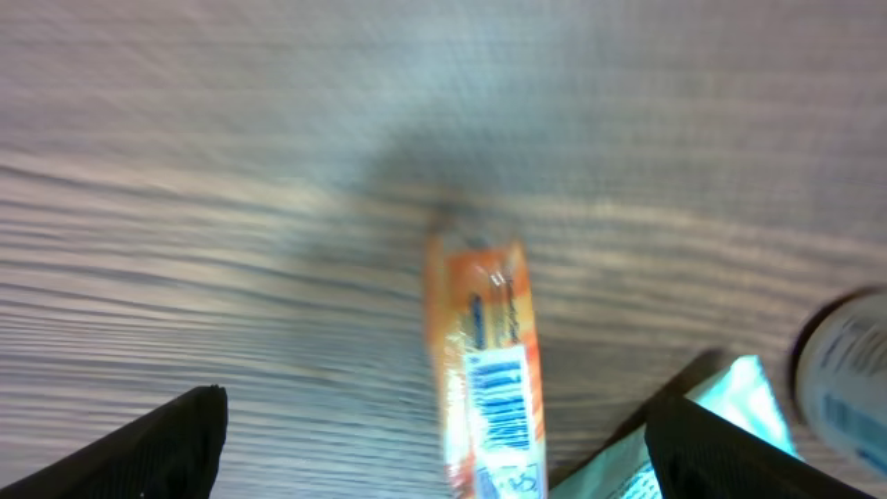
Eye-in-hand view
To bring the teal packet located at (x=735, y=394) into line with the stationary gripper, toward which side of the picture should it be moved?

left

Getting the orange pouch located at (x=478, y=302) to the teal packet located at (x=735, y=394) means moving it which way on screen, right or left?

right

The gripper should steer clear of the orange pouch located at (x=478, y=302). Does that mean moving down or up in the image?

down

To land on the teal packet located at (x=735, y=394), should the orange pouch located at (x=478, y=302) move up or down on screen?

down

